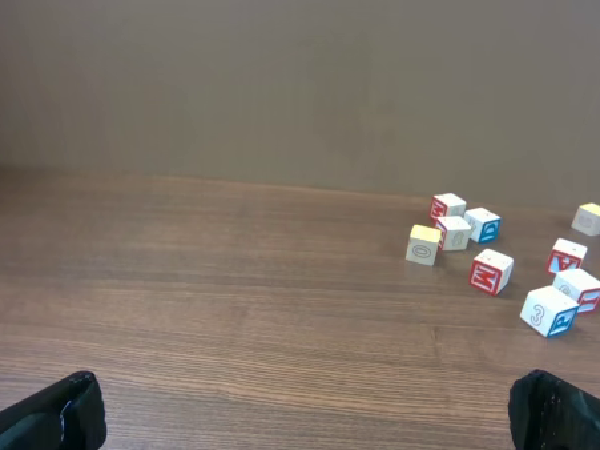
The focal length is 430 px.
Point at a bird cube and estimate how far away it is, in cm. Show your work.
Position in the image: (548, 312)
Endpoints: (527, 297), (571, 325)
Size in pixels = √((571 - 527)² + (325 - 297)²) = 52 px
Real size ≈ 4.4 cm
Depth = focal length × real size / size in pixels = 430 × 4.4 / 52 = 36.4 cm
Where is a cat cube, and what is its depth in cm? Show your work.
Position in the image: (578, 285)
Endpoints: (564, 271), (598, 305)
Size in pixels = √((598 - 564)² + (305 - 271)²) = 48 px
Real size ≈ 4.3 cm
Depth = focal length × real size / size in pixels = 430 × 4.3 / 48 = 38.5 cm
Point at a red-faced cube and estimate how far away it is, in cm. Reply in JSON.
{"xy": [570, 252], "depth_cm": 44.6}
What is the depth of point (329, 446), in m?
0.273
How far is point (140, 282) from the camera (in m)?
0.407
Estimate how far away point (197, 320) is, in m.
0.367
